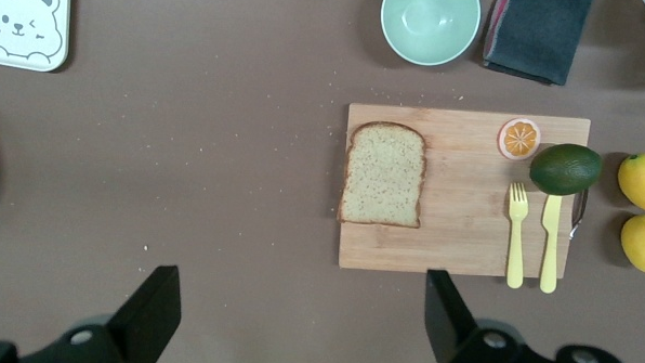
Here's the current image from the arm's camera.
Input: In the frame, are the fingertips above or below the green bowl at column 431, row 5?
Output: below
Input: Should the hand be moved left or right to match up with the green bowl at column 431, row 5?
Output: right
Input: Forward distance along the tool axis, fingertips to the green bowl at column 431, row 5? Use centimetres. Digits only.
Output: 39.0
